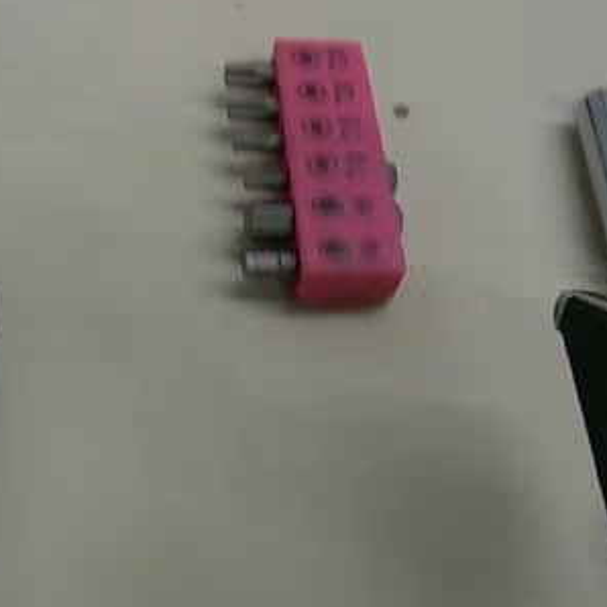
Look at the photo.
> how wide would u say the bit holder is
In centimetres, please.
Approximately 2.2 centimetres.
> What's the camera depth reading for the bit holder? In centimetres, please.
Approximately 11.5 centimetres.
